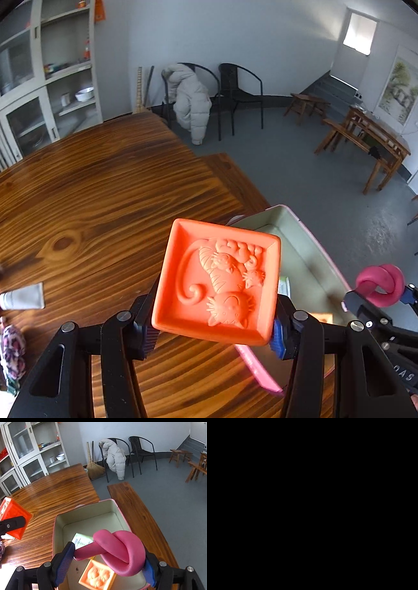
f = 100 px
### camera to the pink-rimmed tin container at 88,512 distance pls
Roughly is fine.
around 310 millimetres

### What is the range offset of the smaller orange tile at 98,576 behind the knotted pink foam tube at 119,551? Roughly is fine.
around 64 millimetres

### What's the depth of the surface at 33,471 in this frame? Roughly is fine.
around 1450 millimetres

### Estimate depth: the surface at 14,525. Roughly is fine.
around 111 millimetres

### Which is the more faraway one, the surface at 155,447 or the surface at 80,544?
the surface at 155,447

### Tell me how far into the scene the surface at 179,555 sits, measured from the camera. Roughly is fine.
around 798 millimetres

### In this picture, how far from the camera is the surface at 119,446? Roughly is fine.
around 1958 millimetres

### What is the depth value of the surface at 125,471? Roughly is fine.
around 2125 millimetres

